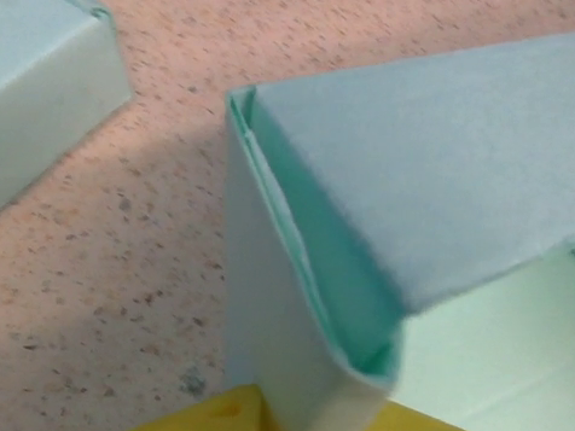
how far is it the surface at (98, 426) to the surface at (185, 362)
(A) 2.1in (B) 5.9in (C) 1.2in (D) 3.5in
C

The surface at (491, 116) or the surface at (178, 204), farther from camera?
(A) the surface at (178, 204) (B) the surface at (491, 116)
A

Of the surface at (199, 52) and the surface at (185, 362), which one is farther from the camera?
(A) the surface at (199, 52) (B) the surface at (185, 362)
A

